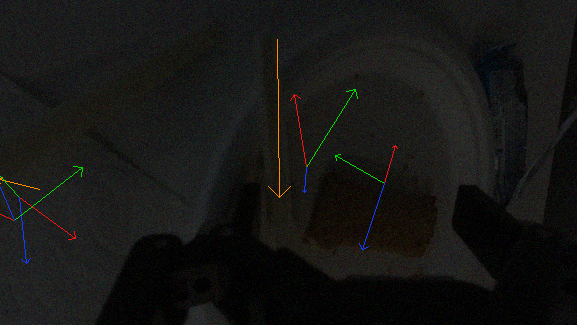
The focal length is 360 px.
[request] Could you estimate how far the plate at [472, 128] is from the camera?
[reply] Somewhere near 0.234 m.
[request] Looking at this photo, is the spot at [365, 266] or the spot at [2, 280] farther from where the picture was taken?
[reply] My answer is the spot at [365, 266].
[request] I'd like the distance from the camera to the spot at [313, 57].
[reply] It's 0.153 m away.
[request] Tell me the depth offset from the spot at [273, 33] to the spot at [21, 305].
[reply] About -0.034 m.
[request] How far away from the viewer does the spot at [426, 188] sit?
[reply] Estimated at 0.239 m.
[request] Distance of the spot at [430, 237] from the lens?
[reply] Roughly 0.225 m.
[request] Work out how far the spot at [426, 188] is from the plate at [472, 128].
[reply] My estimate is 0.049 m.
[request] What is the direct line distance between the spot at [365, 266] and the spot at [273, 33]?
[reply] They're about 0.146 m apart.
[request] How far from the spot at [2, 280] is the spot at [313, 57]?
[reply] Roughly 0.139 m.
